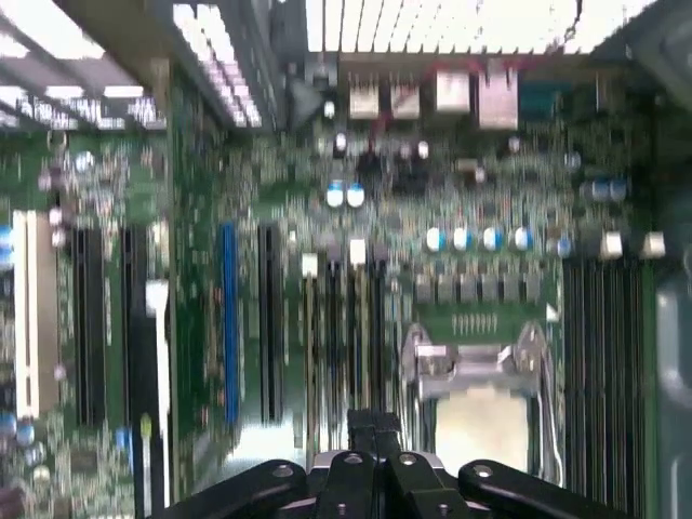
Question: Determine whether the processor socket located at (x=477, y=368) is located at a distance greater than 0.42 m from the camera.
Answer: no

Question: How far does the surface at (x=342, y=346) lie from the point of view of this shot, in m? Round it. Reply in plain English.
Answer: Looks like 0.20 m.

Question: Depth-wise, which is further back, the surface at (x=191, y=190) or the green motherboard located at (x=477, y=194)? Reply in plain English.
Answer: The green motherboard located at (x=477, y=194) sits farther back.

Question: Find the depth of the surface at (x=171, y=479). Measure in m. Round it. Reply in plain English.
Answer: Its depth is about 0.13 m.

